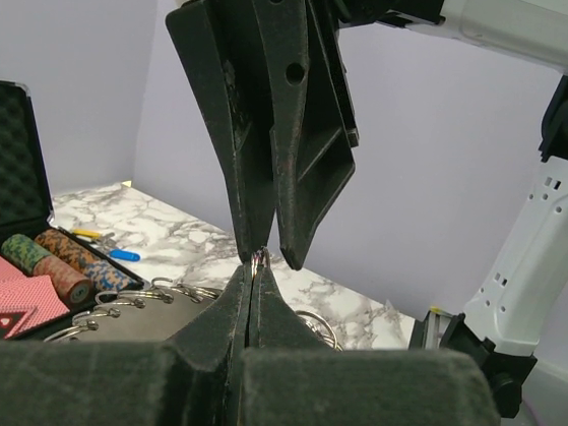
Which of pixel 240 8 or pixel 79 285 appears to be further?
pixel 79 285

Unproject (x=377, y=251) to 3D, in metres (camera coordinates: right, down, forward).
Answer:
(0.182, 0.076, 0.781)

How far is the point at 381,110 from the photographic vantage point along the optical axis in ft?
2.364

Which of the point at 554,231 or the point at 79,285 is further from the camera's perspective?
the point at 79,285

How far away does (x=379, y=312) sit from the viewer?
0.711 meters

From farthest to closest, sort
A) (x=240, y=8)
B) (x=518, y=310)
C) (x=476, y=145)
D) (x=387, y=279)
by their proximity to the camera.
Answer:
1. (x=387, y=279)
2. (x=476, y=145)
3. (x=518, y=310)
4. (x=240, y=8)

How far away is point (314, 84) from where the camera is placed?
188 mm

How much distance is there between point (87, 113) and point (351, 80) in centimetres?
52.0

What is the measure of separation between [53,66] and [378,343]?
72.3 cm

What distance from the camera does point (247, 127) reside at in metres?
0.184

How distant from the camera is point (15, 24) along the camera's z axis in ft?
1.992

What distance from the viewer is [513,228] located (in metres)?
0.404

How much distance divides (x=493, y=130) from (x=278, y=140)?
24.07 inches

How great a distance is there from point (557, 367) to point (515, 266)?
453 millimetres

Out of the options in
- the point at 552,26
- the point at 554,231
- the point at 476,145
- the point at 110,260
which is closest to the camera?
the point at 552,26

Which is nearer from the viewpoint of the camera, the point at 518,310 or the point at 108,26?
the point at 518,310

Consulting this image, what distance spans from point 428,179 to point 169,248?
47.9 centimetres

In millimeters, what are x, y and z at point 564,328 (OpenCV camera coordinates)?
(481, 199, 683)

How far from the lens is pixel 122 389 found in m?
0.031

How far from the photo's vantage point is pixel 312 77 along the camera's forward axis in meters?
0.187

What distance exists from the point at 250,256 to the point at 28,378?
0.134 m

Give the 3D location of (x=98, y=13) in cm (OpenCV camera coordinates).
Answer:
(-34.2, -36.6, 72.7)

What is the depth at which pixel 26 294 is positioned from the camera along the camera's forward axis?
0.444 meters
